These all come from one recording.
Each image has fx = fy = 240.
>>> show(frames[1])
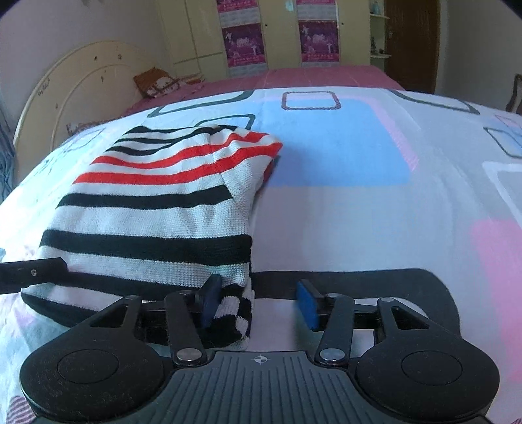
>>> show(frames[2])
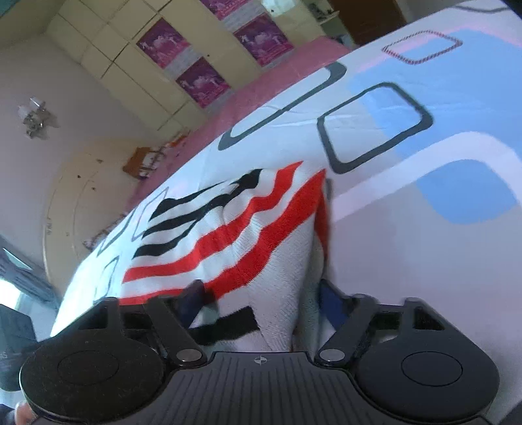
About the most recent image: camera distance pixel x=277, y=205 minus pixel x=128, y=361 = 9.5 centimeters.
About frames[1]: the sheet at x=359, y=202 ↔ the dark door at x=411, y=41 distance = 332.6 centimeters.
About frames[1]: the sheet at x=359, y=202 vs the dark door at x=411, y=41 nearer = The sheet.
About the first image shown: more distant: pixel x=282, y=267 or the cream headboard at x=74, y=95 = The cream headboard at x=74, y=95.
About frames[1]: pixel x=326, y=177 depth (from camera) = 22.8 centimeters.
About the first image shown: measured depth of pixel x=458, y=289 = 12.6 centimeters.
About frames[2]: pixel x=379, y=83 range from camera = 21.9 centimeters.
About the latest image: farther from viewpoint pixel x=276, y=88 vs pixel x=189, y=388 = Pixel x=276, y=88.
